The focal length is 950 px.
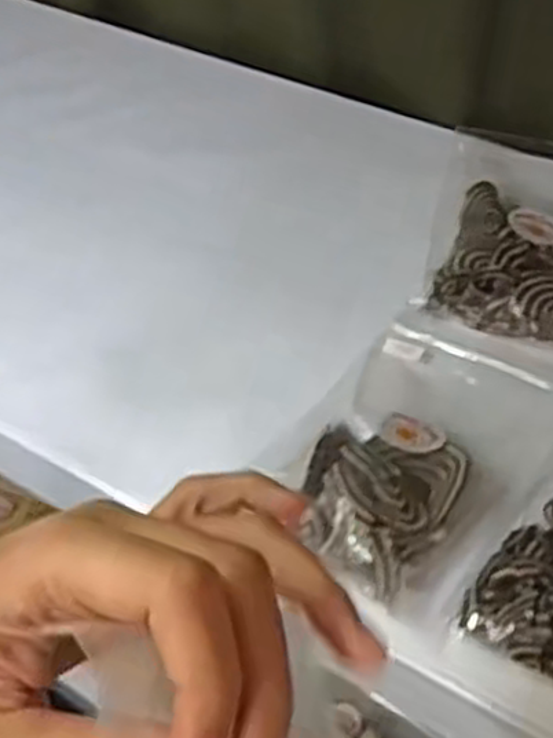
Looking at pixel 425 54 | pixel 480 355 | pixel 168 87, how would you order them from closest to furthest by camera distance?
pixel 480 355 < pixel 425 54 < pixel 168 87

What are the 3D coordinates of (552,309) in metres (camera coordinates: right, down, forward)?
(0.133, -0.029, 0.450)

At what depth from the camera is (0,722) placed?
21.2 centimetres

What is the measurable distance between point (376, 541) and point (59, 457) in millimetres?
146

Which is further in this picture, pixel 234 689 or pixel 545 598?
pixel 545 598

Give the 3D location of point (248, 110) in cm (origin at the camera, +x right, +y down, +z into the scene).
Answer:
(-1.9, -17.3, 61.8)

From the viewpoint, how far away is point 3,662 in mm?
218

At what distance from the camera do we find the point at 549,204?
1.678 feet

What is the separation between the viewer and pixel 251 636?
0.669 ft

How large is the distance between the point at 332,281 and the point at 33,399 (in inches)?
6.24

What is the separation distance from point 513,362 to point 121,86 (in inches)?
14.76

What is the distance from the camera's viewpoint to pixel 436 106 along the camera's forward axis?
1.839 feet

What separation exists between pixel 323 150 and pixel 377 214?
75 mm

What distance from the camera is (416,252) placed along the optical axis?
0.489 m

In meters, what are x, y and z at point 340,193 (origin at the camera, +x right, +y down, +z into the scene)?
(0.037, -0.102, 0.538)

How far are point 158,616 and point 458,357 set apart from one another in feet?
0.924

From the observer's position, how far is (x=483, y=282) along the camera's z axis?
45.5 cm

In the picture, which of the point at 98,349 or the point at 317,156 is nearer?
the point at 98,349

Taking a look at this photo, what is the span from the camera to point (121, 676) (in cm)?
21.6

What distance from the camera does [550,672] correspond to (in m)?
0.346

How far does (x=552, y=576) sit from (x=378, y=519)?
67 millimetres

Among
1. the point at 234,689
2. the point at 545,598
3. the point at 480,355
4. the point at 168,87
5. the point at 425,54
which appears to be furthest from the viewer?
the point at 168,87
